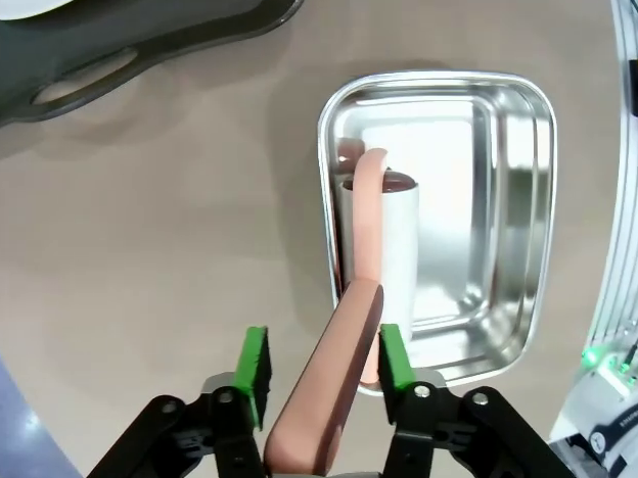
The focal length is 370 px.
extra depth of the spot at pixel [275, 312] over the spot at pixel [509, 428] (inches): 7
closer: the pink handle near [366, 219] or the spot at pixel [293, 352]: pink handle near [366, 219]
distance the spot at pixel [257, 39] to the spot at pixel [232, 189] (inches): 4
